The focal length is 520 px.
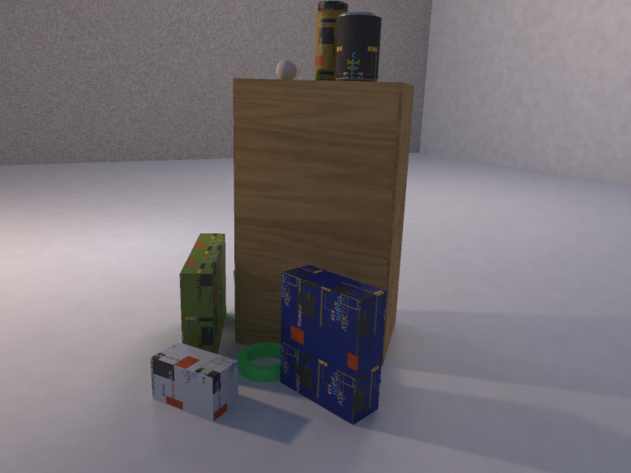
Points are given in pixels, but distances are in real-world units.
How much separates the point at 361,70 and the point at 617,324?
0.85 metres

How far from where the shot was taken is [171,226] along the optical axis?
193.3 centimetres

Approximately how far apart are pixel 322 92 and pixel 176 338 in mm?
567

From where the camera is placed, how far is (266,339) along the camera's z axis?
101.9 centimetres

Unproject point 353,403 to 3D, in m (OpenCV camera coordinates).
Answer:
(0.058, 0.252, 0.780)

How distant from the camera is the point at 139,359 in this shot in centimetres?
96.5

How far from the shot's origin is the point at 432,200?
2620 millimetres

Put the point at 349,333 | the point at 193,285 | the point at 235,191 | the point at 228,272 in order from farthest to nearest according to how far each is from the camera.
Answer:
the point at 228,272 > the point at 235,191 > the point at 193,285 > the point at 349,333

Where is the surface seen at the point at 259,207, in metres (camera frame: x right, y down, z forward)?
(-0.103, -0.053, 0.955)

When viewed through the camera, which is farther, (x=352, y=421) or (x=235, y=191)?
(x=235, y=191)

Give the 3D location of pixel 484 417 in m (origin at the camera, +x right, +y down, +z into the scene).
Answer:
(0.269, 0.288, 0.822)

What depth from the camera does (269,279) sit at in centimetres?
98.5

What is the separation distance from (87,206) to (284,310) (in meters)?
1.66

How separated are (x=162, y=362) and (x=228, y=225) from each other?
1.19 meters

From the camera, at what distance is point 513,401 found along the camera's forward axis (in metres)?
0.87

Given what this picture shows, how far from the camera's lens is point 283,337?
87.4cm

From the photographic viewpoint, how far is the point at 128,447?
724 millimetres

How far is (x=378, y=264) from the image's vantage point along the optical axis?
921 millimetres

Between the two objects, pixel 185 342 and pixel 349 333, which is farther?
pixel 185 342

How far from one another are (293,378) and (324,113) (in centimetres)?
45.3

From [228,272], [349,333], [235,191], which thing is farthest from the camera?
[228,272]

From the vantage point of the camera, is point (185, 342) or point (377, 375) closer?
point (377, 375)

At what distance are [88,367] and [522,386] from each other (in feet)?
2.54
